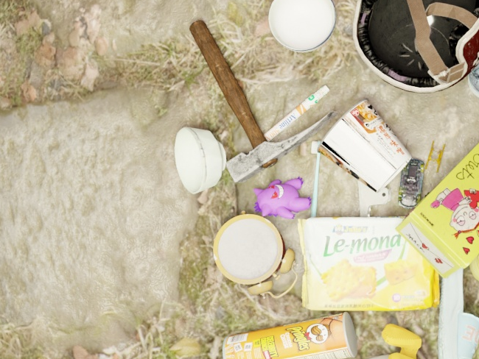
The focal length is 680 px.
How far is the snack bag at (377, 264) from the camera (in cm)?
114.5
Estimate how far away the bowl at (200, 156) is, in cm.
118.3
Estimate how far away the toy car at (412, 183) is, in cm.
117.3
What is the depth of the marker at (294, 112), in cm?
120.7
